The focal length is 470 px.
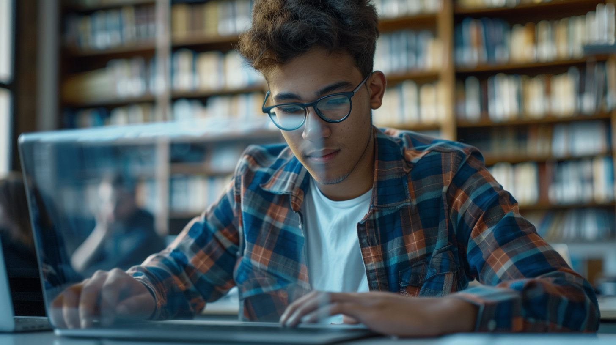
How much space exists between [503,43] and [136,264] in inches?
105

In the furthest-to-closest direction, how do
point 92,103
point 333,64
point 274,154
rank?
point 92,103 > point 274,154 > point 333,64

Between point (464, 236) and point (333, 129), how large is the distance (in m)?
0.34

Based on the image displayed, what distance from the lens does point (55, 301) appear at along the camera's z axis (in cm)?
66

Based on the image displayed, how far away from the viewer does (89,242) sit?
655 millimetres

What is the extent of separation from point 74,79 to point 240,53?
2951 mm

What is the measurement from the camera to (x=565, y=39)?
9.09 ft

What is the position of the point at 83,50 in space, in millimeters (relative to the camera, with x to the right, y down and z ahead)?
(-1709, -929, 3594)

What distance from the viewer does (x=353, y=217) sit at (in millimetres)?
1067

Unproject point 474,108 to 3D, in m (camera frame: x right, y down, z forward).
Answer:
(1.02, -0.39, 2.88)

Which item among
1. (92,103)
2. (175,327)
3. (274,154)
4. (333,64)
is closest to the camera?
(175,327)

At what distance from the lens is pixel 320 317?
56 cm

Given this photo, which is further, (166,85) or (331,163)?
(166,85)

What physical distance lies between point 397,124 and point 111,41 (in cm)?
222

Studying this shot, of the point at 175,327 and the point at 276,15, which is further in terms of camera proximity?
the point at 276,15

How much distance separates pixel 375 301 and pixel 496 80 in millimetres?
2601

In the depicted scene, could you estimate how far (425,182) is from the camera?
1012 mm

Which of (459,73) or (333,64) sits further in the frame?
(459,73)

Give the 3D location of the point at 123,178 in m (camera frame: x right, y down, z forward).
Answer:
(-0.26, 0.01, 0.68)

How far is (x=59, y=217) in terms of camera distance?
64 centimetres

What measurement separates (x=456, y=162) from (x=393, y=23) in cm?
229

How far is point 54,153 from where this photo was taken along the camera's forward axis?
638 millimetres

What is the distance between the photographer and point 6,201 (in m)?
1.11
